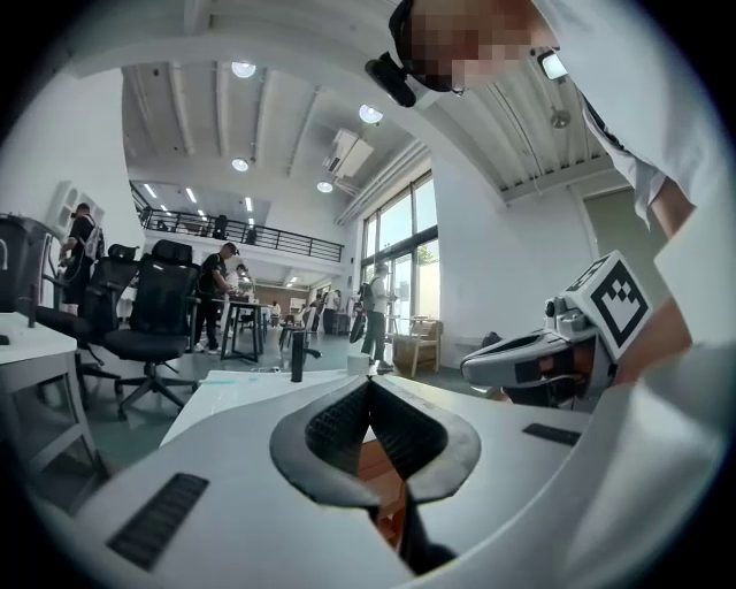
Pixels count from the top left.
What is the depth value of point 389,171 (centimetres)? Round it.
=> 505 centimetres.
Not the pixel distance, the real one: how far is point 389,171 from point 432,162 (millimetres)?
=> 1662 millimetres.
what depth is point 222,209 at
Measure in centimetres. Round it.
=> 608 centimetres.
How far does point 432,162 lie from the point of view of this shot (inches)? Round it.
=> 152 inches.
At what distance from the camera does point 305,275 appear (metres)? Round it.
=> 7.66 metres.
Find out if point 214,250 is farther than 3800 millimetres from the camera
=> Yes.
